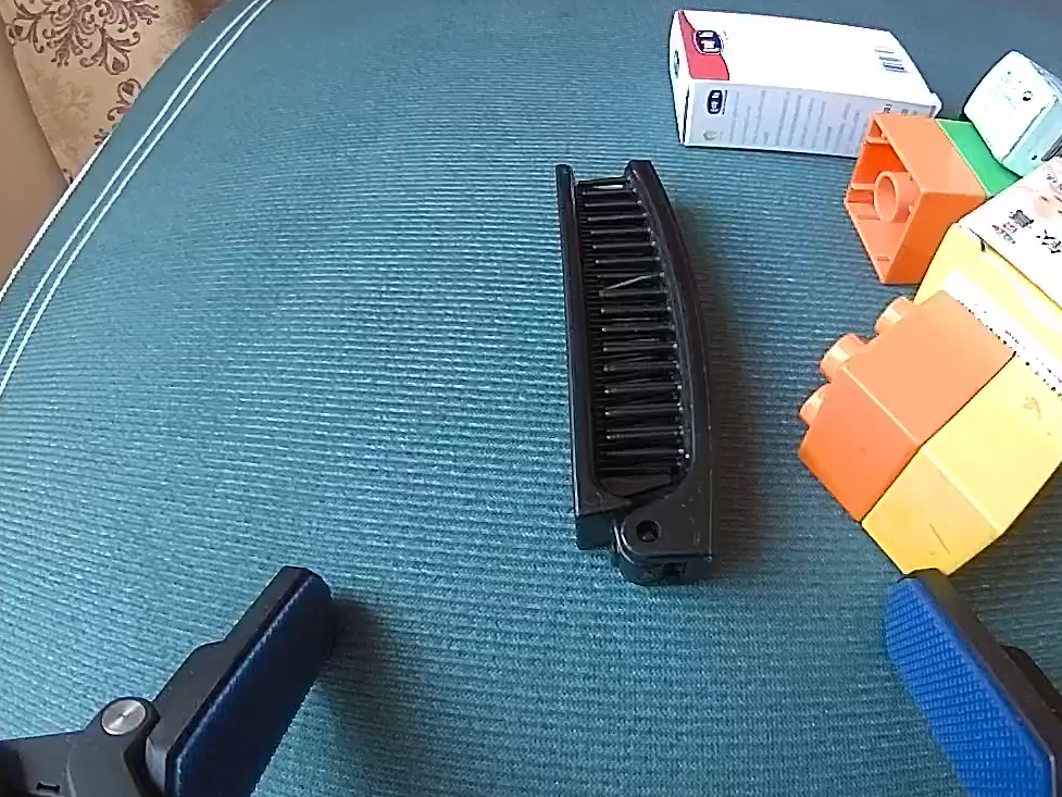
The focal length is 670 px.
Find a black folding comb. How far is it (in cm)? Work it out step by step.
Pixel: (633, 364)
Edge pixels: (568, 376), (707, 368)
Size in pixels = sqrt((707 - 568)**2 + (376 - 368)**2) = 139 px
Real size ~ 2.5 cm
Distance = focal length * real size / size in pixels = 670 * 2.5 / 139 = 12.1 cm
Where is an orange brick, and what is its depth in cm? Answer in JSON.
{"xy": [904, 196], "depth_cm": 13.9}
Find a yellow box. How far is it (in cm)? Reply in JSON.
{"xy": [1051, 299], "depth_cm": 9.5}
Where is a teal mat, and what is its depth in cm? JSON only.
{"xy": [399, 201], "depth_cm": 17.2}
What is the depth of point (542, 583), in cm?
11.1
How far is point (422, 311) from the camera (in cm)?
14.8
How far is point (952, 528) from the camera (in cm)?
9.3
